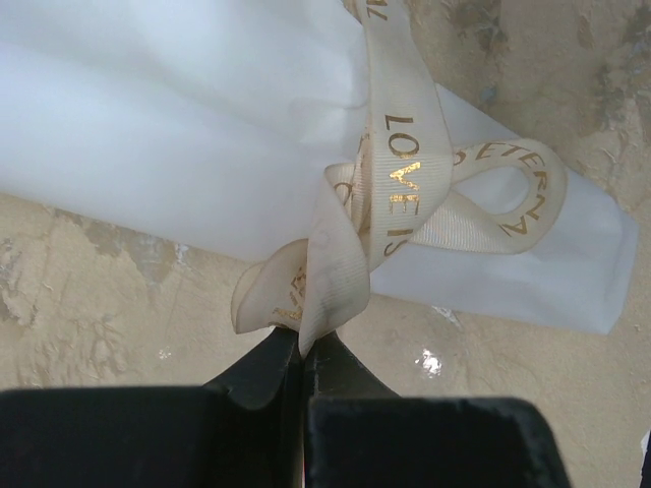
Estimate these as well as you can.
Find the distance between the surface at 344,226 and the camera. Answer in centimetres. 10.4 centimetres.
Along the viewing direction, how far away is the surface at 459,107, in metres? 0.149 metres.
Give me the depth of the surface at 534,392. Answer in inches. 8.2 inches.
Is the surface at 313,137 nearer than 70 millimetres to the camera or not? No.
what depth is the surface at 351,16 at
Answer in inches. 5.5 inches.
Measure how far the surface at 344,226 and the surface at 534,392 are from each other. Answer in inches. 6.7 inches.
